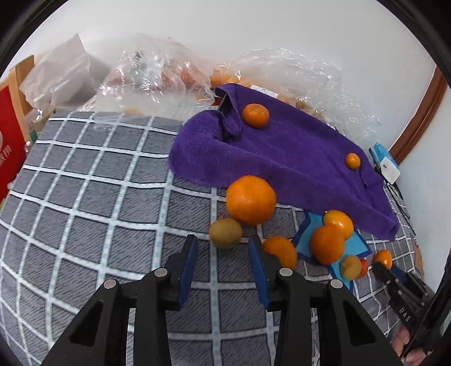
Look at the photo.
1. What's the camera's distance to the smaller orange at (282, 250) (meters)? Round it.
about 0.12 m
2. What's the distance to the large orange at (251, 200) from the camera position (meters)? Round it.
about 0.13 m
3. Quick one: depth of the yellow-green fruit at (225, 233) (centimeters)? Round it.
about 12 cm
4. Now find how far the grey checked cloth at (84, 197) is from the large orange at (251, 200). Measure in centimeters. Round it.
about 14 cm
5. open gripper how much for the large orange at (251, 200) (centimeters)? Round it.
about 4 cm
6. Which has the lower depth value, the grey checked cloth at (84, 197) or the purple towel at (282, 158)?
the grey checked cloth
